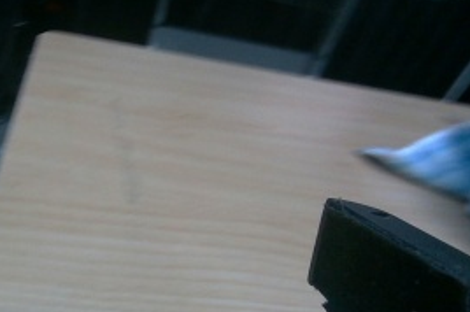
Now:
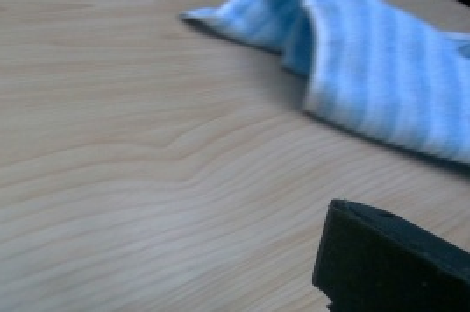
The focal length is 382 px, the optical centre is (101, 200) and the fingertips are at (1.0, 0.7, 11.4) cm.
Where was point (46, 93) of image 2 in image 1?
[231, 180]
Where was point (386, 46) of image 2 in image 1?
out of view
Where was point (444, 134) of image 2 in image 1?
out of view
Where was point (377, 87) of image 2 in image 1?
out of view
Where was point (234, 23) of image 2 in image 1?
[414, 165]
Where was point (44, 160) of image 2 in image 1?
[225, 223]
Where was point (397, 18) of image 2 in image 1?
out of view
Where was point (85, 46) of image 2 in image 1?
[265, 155]
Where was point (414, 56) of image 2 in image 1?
out of view
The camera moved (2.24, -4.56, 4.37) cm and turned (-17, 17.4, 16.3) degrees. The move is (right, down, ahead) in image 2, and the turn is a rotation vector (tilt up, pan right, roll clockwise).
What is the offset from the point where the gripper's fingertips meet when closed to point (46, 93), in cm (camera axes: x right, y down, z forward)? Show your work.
Match in image 1: (231, 180)
Lens distortion: small
With the camera's turn undone = (231, 180) rotated by (17, -17.4, -16.3) degrees = (88, 45)
Shift in y = 45 - 93 = -48 px
Pixels from centre = 45 - 200 = -155 px
Depth = (focal length * move down - pixels from centre * move ahead) / shift = (382 * (-4.56) - (-155) * 4.37) / (-48) = (-1741.92 - (-677.35)) / (-48) = -1064.57 / (-48) = 22.2 cm
Right of the camera = (x - centre x) * depth / focal length = (46 - 101) * 22.2 / 382 = -3.2 cm
Down from the camera = (y - centre y) * depth / focal length = (93 - 200) * 22.2 / 382 = -6.2 cm
From the fingertips = (right, down, depth) - fingertips = (-3.2, -6.2, 22.2) - (1.0, 0.7, 11.4) = (-4.2, -6.9, 10.8) cm
If I closed now, would that point be between the fingertips? no
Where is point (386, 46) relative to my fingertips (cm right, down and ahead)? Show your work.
Match in image 1: out of view, so can't triangulate
Estimated depth ~ 24.6 cm
Right of the camera ~ 18.6 cm
Down from the camera ~ -10.0 cm
From the fingertips = (right, down, depth) - fingertips = (18.6, -10.0, 24.6) - (1.0, 0.7, 11.4) = (17.6, -10.7, 13.2) cm
If I closed now, would that point be between the fingertips? no
